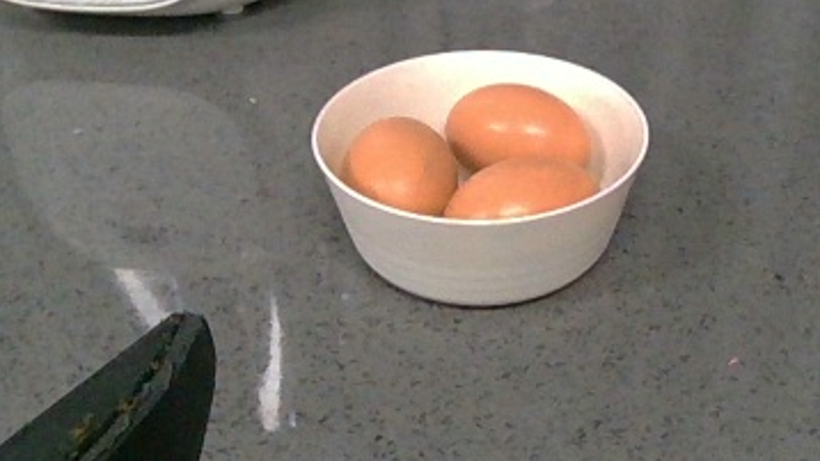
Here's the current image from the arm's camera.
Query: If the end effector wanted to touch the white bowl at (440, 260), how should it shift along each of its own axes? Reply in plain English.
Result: It's 2.5 cm left, 11.3 cm down and 16.0 cm forward in the gripper's frame.
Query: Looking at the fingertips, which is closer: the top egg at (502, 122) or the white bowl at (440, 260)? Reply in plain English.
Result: Go with the white bowl.
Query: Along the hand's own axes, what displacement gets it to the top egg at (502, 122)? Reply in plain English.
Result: Measured from the fingertips in gripper coordinates, the top egg at (502, 122) lies 0.5 cm left, 10.1 cm down and 22.8 cm forward.
